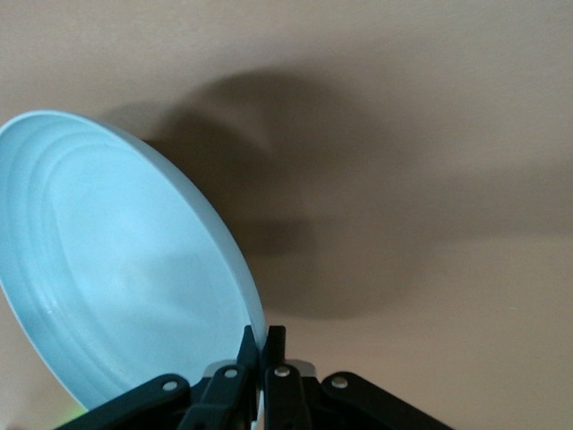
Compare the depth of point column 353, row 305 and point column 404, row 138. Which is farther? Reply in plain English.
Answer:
Point column 353, row 305 is more distant.
